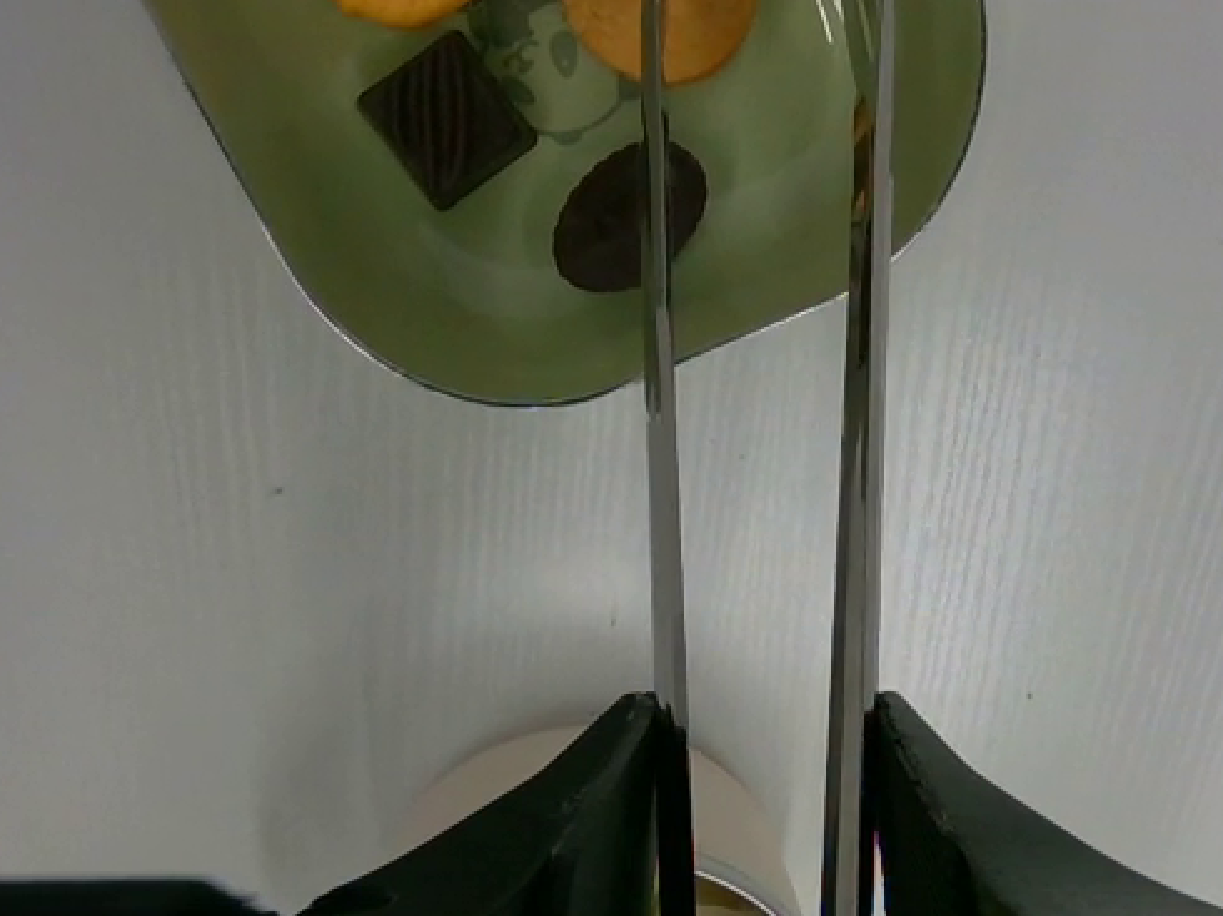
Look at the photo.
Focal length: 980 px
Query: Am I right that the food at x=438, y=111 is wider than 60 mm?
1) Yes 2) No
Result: 2) No
